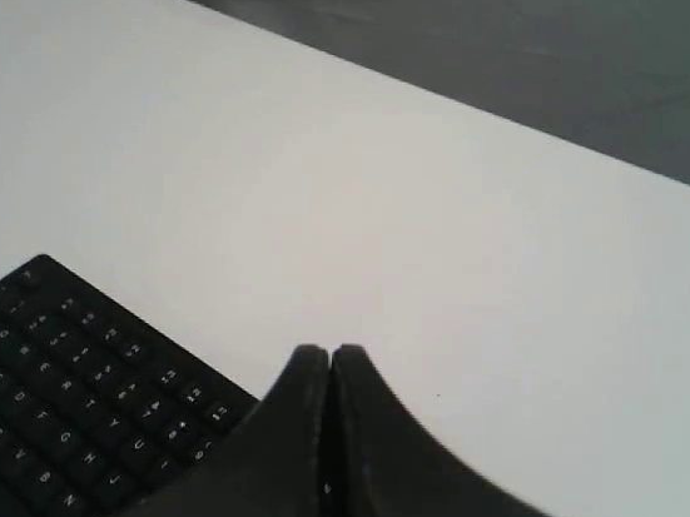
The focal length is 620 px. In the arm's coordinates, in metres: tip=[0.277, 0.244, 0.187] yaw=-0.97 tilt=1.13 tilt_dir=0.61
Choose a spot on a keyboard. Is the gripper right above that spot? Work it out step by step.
Keyboard: at (33, 388)
Spot straight below the gripper: below the image
Gap right in the image ~ -0.152 m
Gap up in the image ~ 0.120 m
Image right, in the arm's axes = (cos(yaw), sin(yaw)) = (cos(-0.97), sin(-0.97)) = (0.565, -0.825)
Image up, in the arm's axes = (-sin(yaw), cos(yaw)) = (0.825, 0.565)
Move = gap right * image right + gap up * image up = -0.152 * (0.565, -0.825) + 0.120 * (0.825, 0.565) = (0.013, 0.193) m
Goal = tip + move = (0.277, 0.244) + (0.013, 0.193) = (0.290, 0.437) m
Length of the move = sqrt(0.013**2 + 0.193**2) = 0.193 m
Lined up (within 0.02 m)? 0.193 >= 0.02, so no
